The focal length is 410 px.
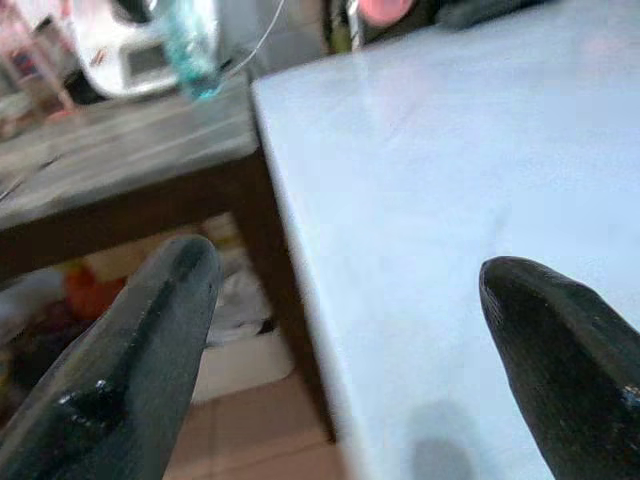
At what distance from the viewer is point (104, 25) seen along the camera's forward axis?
786 mm

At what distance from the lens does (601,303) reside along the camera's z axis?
7.3cm

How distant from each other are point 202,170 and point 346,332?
0.331 m

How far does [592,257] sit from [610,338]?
0.474 ft

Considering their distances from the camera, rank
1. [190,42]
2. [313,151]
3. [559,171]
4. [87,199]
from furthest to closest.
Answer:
1. [190,42]
2. [87,199]
3. [313,151]
4. [559,171]

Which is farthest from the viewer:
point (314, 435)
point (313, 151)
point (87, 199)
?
point (314, 435)

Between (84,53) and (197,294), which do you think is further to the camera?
(84,53)

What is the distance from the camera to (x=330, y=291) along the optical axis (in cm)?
21.3

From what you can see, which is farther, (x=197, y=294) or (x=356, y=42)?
(x=356, y=42)

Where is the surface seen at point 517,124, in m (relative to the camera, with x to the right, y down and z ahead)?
(0.152, -0.090, 0.314)

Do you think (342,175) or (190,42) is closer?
(342,175)

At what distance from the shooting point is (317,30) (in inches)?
41.03

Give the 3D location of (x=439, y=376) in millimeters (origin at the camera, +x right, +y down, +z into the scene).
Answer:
(45, 52, 155)

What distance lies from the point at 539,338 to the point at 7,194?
649 millimetres

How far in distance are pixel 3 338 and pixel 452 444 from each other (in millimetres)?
1350

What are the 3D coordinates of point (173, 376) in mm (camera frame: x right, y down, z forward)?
(-27, 25, 73)

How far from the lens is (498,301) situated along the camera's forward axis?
9.3cm

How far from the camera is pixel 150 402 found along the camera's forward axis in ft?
0.213

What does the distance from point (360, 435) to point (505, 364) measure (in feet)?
0.238

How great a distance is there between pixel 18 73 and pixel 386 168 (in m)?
0.924

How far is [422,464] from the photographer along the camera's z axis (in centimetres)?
13.0

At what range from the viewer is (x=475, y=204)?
24.2 centimetres

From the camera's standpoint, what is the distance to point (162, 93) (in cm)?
79.2
